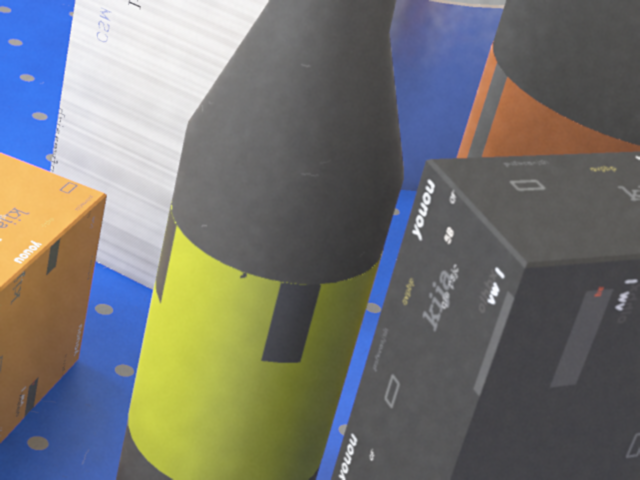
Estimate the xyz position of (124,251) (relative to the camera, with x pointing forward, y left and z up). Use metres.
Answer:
(0.571, 0.075, -0.004)

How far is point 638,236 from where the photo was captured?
31.7cm

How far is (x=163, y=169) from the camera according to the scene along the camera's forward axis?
1.795ft

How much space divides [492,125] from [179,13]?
0.447 ft

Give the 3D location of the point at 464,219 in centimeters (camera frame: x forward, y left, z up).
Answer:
(31.5, -3.1, 0.4)

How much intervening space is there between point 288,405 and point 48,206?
4.59 inches

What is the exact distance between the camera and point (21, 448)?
1.577 feet

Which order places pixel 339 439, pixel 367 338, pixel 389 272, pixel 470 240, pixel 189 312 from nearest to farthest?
pixel 470 240
pixel 189 312
pixel 339 439
pixel 367 338
pixel 389 272

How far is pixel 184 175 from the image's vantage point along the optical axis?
39.1 centimetres

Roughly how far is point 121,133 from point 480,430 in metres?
0.266

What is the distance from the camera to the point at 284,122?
14.54 inches

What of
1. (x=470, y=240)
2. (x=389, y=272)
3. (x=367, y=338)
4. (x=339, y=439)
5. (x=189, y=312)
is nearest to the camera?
(x=470, y=240)

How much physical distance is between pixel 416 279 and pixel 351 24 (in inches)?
2.76

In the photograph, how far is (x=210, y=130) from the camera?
1.250 feet

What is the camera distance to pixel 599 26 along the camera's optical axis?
399mm

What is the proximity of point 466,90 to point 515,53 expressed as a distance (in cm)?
24.0

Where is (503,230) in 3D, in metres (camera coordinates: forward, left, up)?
(0.306, -0.038, 0.002)

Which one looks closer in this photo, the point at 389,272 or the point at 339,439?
the point at 339,439

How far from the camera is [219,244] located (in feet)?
1.261

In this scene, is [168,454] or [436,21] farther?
[436,21]

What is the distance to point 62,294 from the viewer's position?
19.06 inches

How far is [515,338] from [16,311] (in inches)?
7.65
